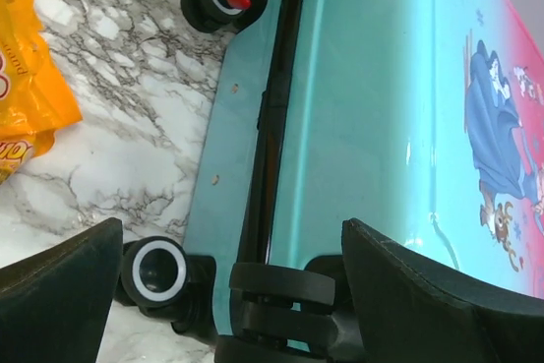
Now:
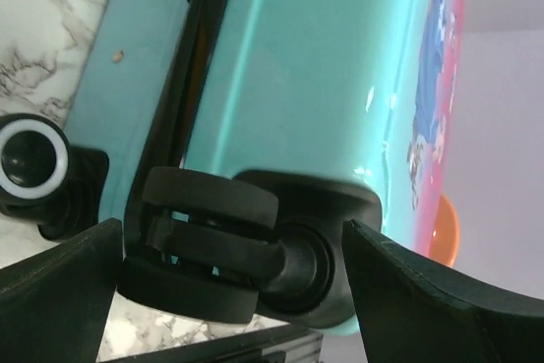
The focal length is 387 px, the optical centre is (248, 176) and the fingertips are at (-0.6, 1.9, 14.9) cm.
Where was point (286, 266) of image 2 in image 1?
[342, 334]
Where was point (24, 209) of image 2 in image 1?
[158, 309]
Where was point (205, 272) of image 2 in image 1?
[280, 344]
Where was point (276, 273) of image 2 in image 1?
[333, 341]
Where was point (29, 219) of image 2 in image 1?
[164, 318]
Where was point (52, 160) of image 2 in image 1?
[175, 268]
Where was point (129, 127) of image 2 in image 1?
[229, 233]
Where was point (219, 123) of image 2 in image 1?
[291, 216]
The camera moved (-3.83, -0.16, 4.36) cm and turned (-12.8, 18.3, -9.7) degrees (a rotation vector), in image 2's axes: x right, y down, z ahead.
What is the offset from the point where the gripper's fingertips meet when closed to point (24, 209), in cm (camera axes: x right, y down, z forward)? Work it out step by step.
Same point in image 1: (158, 309)
Lens distortion: small, but there's too little parallax to triangulate reliably
Depth by eye ~ 23.2 cm
Right of the camera ~ -13.6 cm
Down from the camera ~ 1.9 cm
Offset = (right, down, depth) - fingertips = (-13.6, 1.9, 23.2) - (-0.6, 1.9, 14.9) = (-13.0, 0.0, 8.3) cm
Is that point where the fingertips would close? no
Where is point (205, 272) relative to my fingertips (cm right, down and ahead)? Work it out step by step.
Same point in image 1: (280, 344)
Lens distortion: small
With the camera's turn undone = (280, 344) rotated by (12.8, -18.3, 9.7) degrees = (136, 245)
Parallax in x = 136 - 205 = -69 px
Pixels from centre = 136 - 248 = -112 px
Depth = (focal length * move right - pixels from centre * move ahead) / parallax = (387 * (-3.83) - (-112) * 4.36) / (-69) = (-1482.21 - (-488.32)) / (-69) = -993.89 / (-69) = 14.4 cm
Right of the camera = (x - centre x) * depth / focal length = (205 - 248) * 14.4 / 387 = -1.6 cm
Down from the camera = (y - centre y) * depth / focal length = (272 - 176) * 14.4 / 387 = 3.6 cm
Offset = (right, down, depth) - fingertips = (-1.6, 3.6, 14.4) - (-0.6, 1.9, 14.9) = (-1.0, 1.7, -0.5) cm
Is that point where the fingertips would close? yes
